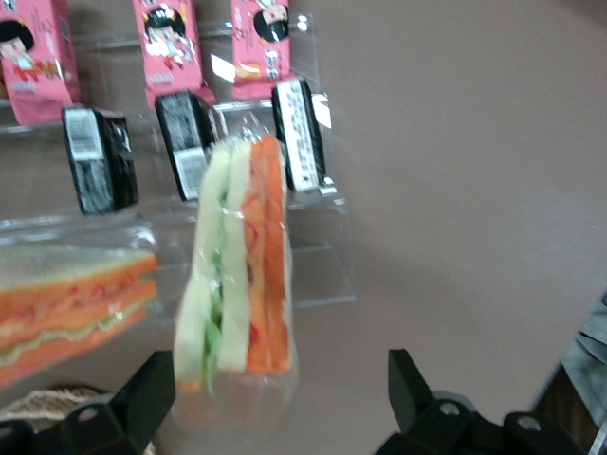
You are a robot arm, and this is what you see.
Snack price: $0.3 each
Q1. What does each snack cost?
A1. $0.3

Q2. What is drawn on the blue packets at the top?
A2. They're pink, with cartoon figures

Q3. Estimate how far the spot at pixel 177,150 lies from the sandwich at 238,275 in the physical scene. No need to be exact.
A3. 0.11 m

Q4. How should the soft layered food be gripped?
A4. Gently, to avoid squashing it

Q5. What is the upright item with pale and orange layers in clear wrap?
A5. A wrapped sandwich

